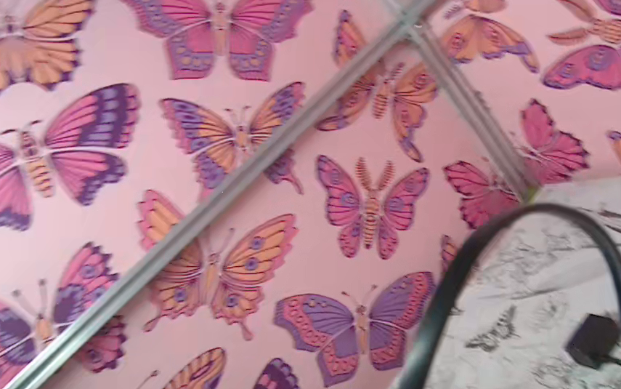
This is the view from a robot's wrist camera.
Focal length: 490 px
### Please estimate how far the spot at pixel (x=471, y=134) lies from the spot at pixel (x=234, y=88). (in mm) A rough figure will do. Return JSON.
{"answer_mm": 442}

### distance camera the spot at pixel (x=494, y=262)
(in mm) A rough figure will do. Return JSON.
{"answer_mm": 801}

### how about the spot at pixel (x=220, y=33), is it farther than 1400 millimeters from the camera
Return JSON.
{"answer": false}

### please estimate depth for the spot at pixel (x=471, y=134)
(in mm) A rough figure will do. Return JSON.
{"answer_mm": 918}

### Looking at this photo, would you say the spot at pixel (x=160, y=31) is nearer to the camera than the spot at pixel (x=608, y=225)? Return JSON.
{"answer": false}

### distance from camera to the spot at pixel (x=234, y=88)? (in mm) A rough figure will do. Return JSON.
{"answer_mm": 805}

